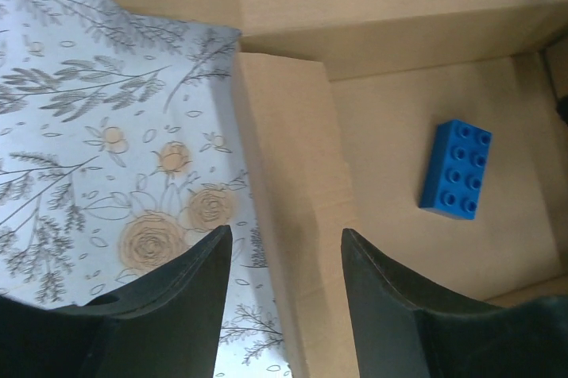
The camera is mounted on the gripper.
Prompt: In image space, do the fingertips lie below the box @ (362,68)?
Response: Yes

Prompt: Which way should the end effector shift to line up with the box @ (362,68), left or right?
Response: Right

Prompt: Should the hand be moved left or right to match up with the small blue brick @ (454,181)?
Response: Right

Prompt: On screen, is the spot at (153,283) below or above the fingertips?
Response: Below

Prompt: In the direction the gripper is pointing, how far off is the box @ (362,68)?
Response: 12.8cm

